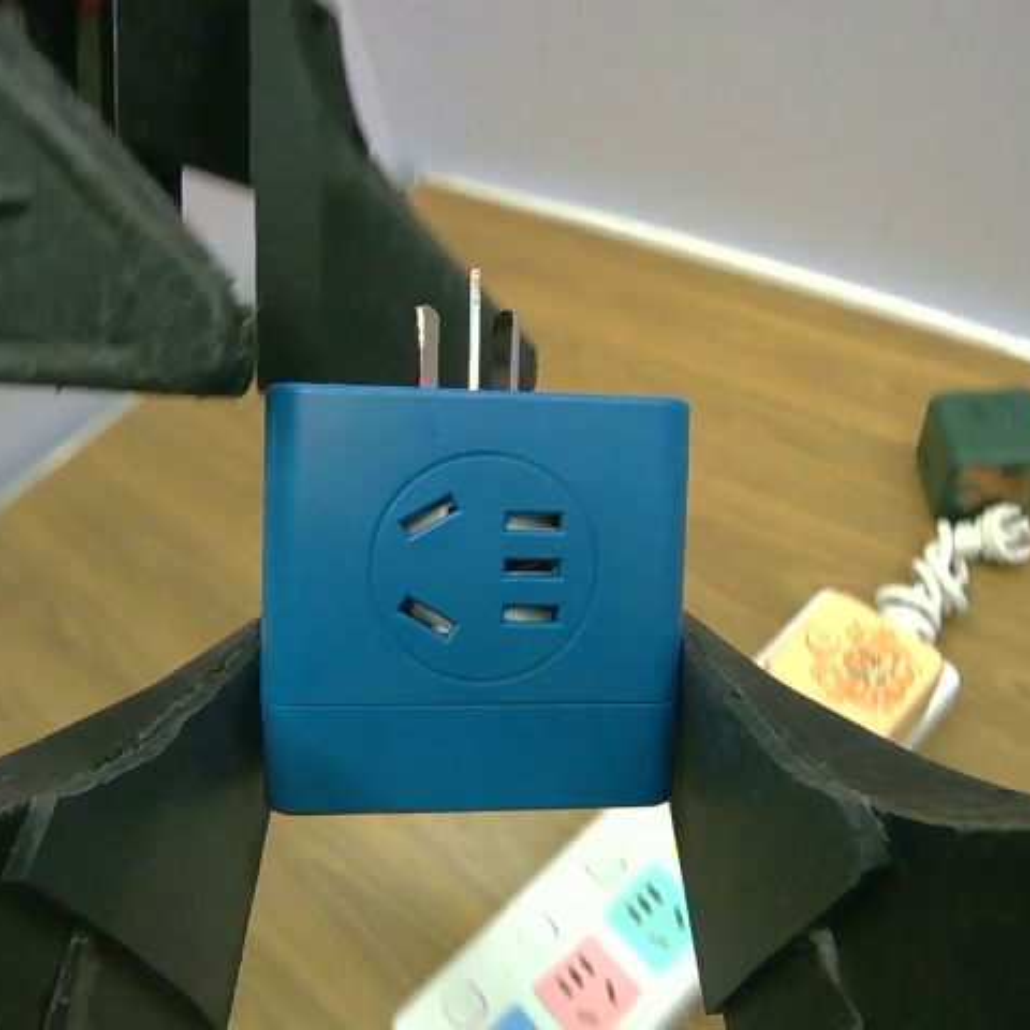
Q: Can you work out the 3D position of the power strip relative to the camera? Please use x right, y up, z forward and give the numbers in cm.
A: (3.6, -18.2, 35.8)
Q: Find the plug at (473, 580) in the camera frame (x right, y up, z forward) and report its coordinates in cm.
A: (-0.4, -0.8, 11.5)
